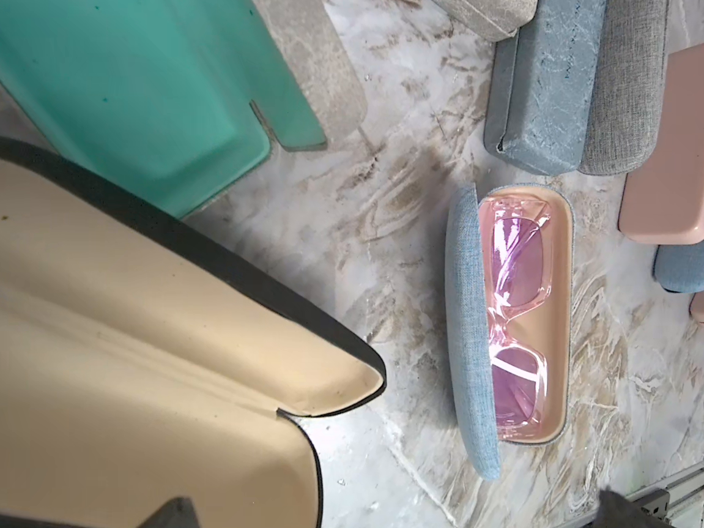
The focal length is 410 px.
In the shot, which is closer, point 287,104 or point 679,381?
point 287,104

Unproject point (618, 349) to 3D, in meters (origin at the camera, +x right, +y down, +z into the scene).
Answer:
(0.271, 0.082, 0.388)

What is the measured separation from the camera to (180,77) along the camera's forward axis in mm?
167

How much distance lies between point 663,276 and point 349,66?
0.438 meters

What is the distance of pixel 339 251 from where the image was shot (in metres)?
0.212

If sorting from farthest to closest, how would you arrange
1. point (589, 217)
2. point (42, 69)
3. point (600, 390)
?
point (600, 390)
point (589, 217)
point (42, 69)

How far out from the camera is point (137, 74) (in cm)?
16.1

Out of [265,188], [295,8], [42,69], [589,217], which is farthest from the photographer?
[589,217]

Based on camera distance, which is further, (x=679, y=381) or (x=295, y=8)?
(x=679, y=381)

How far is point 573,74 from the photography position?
0.827ft

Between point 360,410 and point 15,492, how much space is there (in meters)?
0.145

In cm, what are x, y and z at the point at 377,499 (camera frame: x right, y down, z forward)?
(1.6, 13.0, 23.6)

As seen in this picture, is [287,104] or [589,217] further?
[589,217]

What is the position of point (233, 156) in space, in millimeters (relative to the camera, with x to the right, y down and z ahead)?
(-46, -40, 173)

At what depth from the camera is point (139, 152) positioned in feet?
0.533

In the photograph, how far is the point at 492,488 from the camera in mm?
293

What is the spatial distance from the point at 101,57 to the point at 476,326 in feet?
0.599

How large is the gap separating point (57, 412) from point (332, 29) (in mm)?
150

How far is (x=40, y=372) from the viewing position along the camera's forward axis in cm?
15.4

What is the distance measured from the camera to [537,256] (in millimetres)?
235

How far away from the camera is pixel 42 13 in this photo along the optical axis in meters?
0.148

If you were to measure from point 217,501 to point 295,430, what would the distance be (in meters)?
0.046

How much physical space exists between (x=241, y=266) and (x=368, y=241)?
0.312 feet
